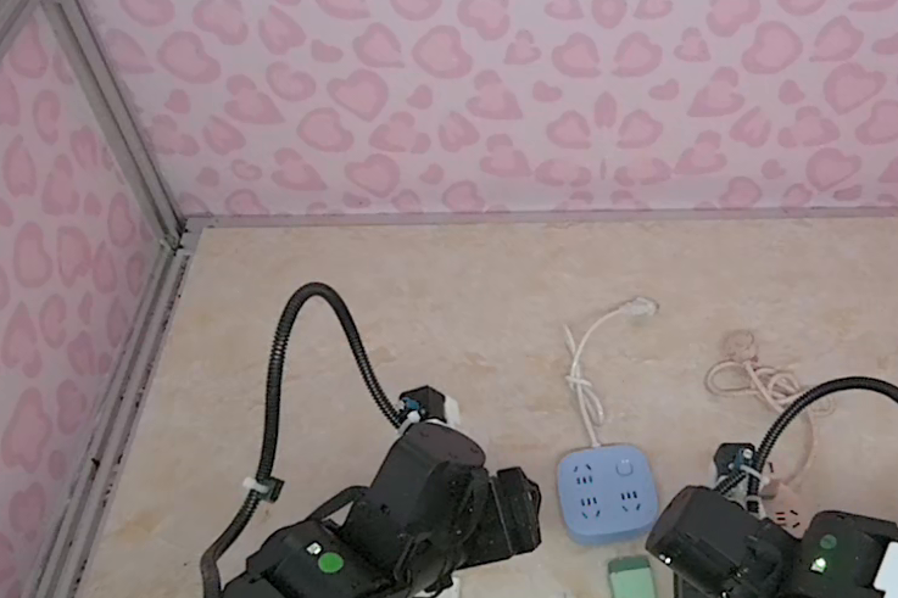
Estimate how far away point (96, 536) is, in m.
0.973
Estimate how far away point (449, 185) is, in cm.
123.2
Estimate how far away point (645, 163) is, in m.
1.207
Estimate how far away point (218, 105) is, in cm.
112.6
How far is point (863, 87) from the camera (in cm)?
111.3
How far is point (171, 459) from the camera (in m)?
1.016
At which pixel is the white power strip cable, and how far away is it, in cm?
(639, 307), 111.2 cm
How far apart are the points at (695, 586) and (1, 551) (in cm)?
72.3
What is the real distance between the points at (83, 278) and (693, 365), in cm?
73.1
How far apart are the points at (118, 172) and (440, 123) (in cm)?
41.3
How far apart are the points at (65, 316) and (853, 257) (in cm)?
96.3
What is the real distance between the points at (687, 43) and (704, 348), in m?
0.362
